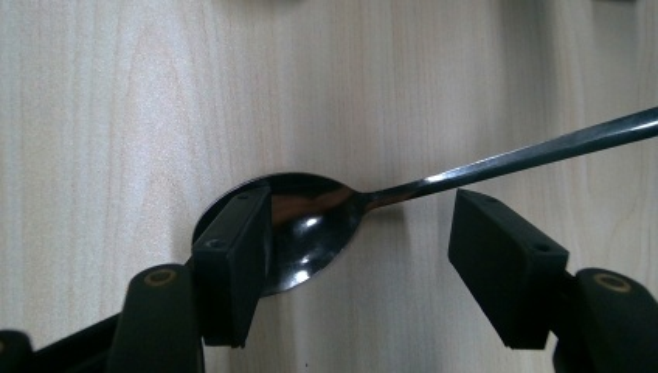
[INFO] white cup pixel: Not in this picture
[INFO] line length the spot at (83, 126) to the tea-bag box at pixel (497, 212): Tea-bag box not found
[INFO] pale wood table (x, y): (93, 94)
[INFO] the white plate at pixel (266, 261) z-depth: No white plate visible
